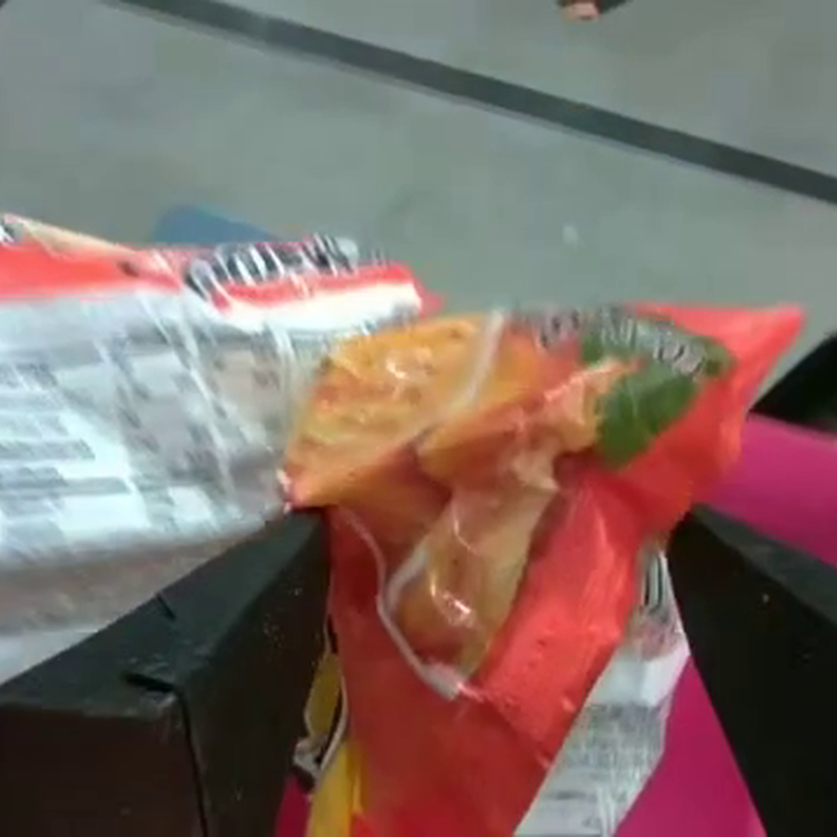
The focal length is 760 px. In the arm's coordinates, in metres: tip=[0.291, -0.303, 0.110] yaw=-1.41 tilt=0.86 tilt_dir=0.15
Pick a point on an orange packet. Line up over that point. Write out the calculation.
Orange packet: at (498, 547)
Where the gripper would land: (518, 548)
Error right in the picture ~ -0.004 m
Error up in the picture ~ -0.003 m
Picture right, in the arm's axes = (cos(yaw), sin(yaw)) = (cos(-1.41), sin(-1.41)) = (0.160, -0.987)
Picture up, in the arm's axes = (-sin(yaw), cos(yaw)) = (0.987, 0.160)
Move = error right * picture right + error up * picture up = -0.004 * (0.160, -0.987) + (-0.003) * (0.987, 0.160) = (-0.004, 0.003) m
Goal = tip + move = (0.291, -0.303) + (-0.004, 0.003) = (0.287, -0.300) m
Length of the move = sqrt((-0.004)**2 + 0.003**2) = 0.005 m
Lined up already (within 0.02 m)? 0.005 < 0.02, so yes
